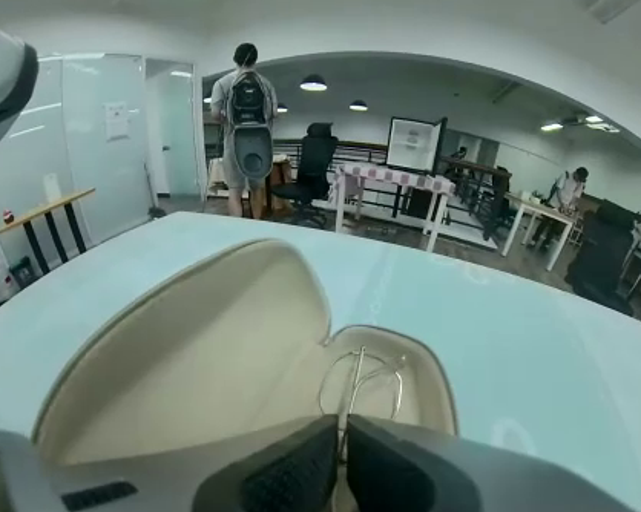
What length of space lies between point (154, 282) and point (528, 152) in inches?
254.74

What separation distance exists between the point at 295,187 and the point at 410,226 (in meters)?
1.48

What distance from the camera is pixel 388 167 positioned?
2160mm

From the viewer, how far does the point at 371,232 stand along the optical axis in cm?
263.3

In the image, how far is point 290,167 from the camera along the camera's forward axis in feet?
9.30

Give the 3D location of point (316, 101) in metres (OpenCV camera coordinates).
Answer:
(-0.132, -3.481, 4.936)

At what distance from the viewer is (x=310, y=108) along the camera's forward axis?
501.2cm

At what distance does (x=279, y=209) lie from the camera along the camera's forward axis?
3271 mm

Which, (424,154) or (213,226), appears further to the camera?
(424,154)

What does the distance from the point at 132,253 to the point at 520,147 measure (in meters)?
6.39

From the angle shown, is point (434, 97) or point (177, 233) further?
point (434, 97)

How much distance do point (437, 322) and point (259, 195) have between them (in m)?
2.32

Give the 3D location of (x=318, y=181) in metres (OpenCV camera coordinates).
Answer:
(-0.030, -0.793, 2.479)

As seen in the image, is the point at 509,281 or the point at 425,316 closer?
the point at 425,316

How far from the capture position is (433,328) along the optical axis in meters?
0.20

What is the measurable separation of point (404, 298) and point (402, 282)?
2.9 cm

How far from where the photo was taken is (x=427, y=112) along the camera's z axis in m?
4.43

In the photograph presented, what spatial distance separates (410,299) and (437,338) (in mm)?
58

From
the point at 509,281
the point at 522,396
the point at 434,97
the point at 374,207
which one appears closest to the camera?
the point at 522,396

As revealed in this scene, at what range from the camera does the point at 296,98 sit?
4.98 m

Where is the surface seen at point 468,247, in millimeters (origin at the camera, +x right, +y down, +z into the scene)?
(1738, -158, 2454)

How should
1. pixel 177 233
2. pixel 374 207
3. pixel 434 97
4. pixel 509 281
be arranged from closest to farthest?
pixel 509 281 < pixel 177 233 < pixel 374 207 < pixel 434 97

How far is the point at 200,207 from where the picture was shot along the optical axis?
3.59 m
